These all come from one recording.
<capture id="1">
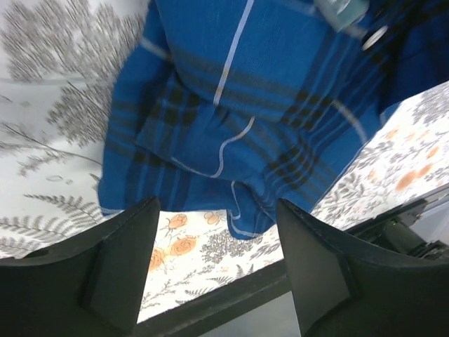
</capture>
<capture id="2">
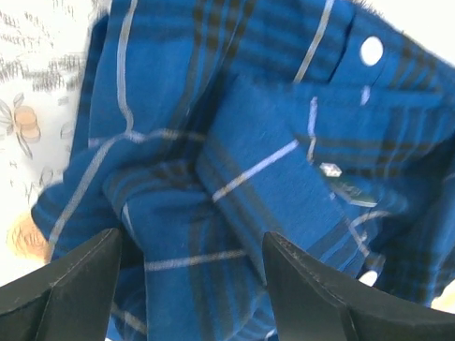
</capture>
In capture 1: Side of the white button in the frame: right.
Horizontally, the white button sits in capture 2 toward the right.
